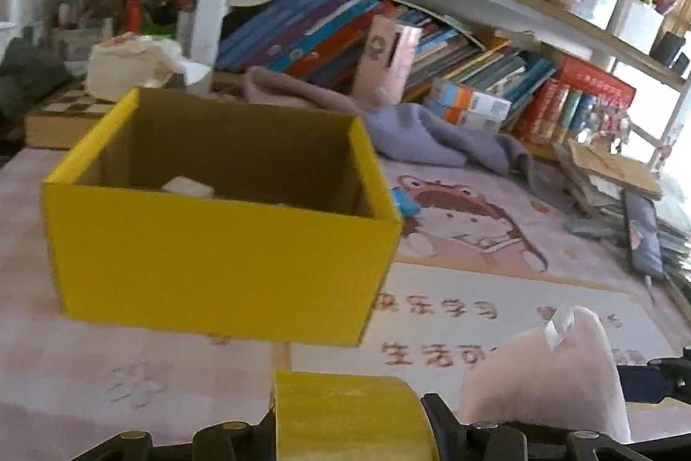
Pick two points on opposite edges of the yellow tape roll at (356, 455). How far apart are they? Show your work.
True span ≈ 3.2 cm
Edge pixels: (276, 452), (438, 452)
Apparent span = 438 - 276 = 162 px
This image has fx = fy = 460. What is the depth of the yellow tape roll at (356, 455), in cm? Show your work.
Depth = focal length · true span / apparent span = 460 · 3.2 / 162 = 9.1 cm
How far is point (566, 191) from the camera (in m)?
0.82
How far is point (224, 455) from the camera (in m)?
0.08
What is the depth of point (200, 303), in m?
0.31
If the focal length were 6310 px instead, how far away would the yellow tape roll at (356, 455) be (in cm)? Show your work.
Depth = focal length · true span / apparent span = 6310 · 3.2 / 162 = 124.6 cm
